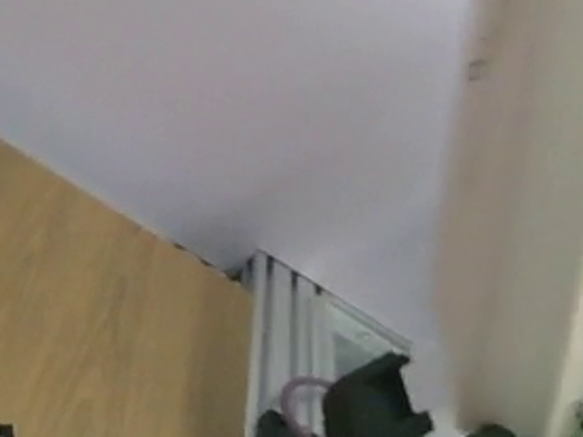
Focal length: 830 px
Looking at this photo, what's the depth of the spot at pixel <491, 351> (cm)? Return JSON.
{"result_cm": 9.3}
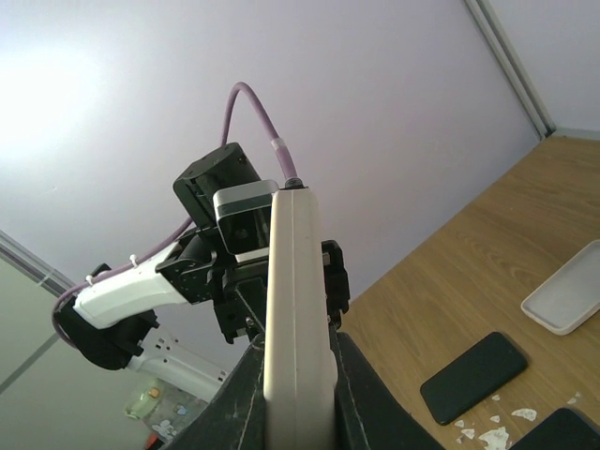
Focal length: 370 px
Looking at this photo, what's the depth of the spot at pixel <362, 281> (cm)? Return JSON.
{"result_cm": 88.6}
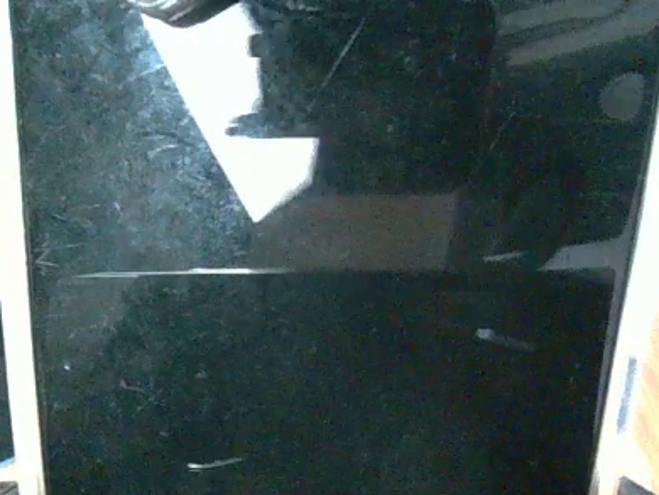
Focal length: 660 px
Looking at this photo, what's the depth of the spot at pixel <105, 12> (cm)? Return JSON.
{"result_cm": 7.4}
